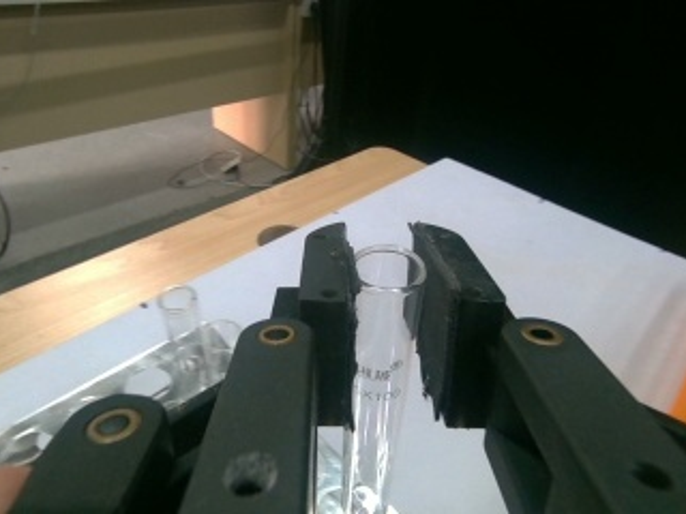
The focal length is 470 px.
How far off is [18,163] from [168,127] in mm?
659

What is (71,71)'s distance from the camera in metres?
1.235

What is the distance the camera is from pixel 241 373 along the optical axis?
63 mm

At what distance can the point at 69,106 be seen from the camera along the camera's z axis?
1275 millimetres

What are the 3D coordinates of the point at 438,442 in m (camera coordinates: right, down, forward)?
(0.054, 0.106, 0.266)

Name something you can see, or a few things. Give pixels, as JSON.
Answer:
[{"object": "glass tube", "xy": [378, 354]}]

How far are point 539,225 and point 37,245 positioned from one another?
1509 millimetres

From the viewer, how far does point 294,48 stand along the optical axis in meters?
1.644

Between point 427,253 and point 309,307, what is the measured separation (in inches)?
1.19

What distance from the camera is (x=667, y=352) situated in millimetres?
341

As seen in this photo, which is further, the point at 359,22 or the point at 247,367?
the point at 359,22

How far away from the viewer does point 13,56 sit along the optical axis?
112.7 centimetres

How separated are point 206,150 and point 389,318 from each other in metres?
2.114

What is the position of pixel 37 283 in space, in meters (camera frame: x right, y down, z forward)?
(-0.246, 0.022, 0.364)

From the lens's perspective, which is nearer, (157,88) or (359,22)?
(359,22)

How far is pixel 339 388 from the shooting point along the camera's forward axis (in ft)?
0.273

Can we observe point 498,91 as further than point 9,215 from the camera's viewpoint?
No

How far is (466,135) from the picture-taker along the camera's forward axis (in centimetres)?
125.1
